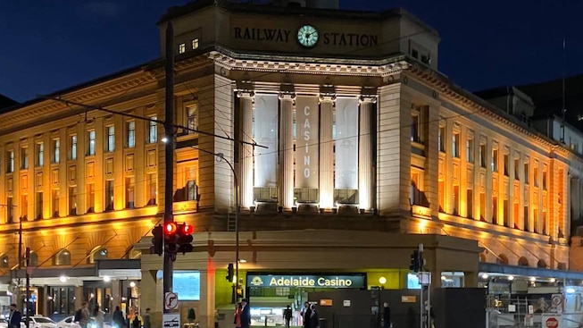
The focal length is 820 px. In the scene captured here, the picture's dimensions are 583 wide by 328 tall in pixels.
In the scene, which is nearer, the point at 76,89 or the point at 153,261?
the point at 153,261

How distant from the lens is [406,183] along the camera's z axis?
47.9 meters

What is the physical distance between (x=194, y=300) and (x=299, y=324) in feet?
20.1

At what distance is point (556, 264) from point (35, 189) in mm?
47746

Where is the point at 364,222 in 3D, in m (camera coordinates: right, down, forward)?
(4.21, 3.38, 47.02)

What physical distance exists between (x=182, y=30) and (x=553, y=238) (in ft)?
146

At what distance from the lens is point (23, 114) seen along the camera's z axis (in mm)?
62502

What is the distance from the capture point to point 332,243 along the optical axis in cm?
4404

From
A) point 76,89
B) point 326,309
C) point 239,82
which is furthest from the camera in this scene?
point 76,89

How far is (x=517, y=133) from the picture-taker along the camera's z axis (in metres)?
67.8

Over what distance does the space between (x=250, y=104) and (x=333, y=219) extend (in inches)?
321

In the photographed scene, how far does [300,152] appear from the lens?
47620 millimetres

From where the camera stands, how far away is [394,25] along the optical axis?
47.8 meters

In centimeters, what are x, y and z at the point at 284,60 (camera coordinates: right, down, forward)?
(-41, -591, 4672)

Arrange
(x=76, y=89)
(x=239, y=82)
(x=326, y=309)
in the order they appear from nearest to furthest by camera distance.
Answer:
(x=326, y=309) → (x=239, y=82) → (x=76, y=89)

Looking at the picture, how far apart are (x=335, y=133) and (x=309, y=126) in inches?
62.6

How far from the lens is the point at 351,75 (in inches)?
1887

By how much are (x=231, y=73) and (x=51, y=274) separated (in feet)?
60.6

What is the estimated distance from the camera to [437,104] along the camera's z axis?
5210cm

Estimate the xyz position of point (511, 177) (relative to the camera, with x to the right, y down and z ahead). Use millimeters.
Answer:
(17874, 1089, 66506)

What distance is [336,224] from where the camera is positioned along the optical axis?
1837 inches

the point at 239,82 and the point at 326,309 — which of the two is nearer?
the point at 326,309

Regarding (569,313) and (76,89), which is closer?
(569,313)
